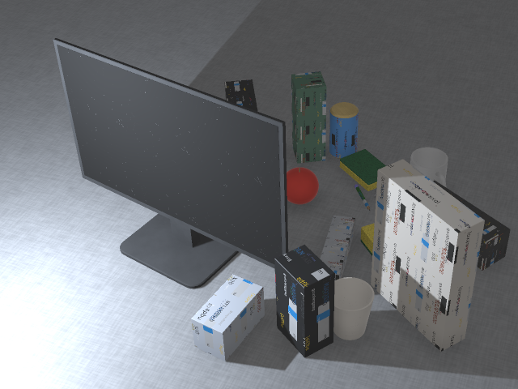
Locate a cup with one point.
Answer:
(351, 299)

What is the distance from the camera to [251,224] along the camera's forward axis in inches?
60.51

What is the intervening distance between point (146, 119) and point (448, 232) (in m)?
0.604

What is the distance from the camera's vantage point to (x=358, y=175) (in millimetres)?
1869

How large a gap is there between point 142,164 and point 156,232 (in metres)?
0.180

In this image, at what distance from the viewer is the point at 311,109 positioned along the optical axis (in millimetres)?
1865

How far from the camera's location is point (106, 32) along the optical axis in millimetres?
2528

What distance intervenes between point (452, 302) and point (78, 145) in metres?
0.843

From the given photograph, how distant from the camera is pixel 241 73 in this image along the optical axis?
90.47 inches

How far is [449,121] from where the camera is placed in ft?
6.783

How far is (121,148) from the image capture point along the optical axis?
65.55 inches

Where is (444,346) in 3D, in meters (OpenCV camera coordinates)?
(0.334, 0.272, 1.483)

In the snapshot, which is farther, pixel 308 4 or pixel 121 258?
pixel 308 4

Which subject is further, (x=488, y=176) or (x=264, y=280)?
(x=488, y=176)

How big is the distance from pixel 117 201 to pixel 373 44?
3.136 ft

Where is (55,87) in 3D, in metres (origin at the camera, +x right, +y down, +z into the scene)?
(-0.562, -0.296, 2.279)

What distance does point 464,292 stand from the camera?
55.86 inches
